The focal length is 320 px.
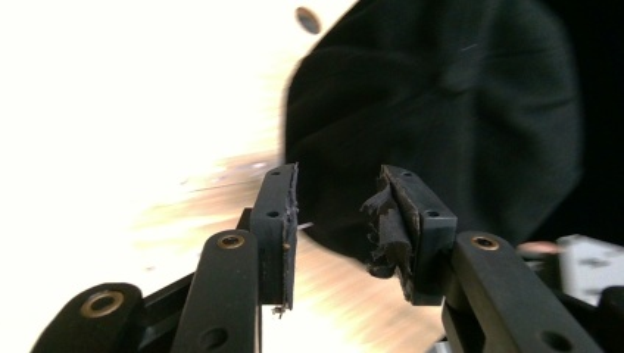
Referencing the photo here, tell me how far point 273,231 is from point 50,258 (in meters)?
0.253

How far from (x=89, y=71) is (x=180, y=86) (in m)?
0.082

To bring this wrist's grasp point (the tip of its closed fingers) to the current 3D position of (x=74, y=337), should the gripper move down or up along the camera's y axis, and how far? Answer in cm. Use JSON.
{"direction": "down", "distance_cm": 1.8}

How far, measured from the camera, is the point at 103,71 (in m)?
0.301

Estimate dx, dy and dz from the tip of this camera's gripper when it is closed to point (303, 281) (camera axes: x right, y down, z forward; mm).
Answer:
(-18, 115, 254)

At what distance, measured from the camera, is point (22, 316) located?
0.730 ft

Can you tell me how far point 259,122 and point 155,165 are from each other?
5.35 inches

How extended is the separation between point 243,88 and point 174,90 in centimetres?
8.5

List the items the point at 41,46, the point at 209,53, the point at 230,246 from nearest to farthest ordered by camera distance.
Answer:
the point at 230,246
the point at 41,46
the point at 209,53

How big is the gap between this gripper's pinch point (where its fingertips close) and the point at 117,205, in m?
0.243

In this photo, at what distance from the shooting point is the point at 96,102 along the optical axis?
289 millimetres

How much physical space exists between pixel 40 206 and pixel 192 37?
0.772 ft

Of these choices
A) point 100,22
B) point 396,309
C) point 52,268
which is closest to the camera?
point 52,268

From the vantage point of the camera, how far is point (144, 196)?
0.956 feet

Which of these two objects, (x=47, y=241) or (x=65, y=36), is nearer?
(x=47, y=241)

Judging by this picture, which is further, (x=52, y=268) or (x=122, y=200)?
(x=122, y=200)

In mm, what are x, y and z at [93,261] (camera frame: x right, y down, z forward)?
(-175, 69, 255)

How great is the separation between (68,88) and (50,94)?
0.014 m

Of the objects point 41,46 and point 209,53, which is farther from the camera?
point 209,53

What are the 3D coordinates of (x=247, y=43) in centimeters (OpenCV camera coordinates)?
(-8.3, -17.6, 42.0)

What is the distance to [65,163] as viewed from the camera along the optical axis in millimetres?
262

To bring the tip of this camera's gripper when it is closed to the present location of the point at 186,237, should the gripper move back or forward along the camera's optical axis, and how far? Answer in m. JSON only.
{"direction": "forward", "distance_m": 0.190}

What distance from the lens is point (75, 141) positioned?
10.66 inches

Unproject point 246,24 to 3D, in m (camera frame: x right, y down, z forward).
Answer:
(-0.086, -0.205, 0.428)

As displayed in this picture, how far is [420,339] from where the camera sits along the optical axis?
0.453 metres

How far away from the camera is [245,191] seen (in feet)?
1.160

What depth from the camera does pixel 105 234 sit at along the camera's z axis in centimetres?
26.5
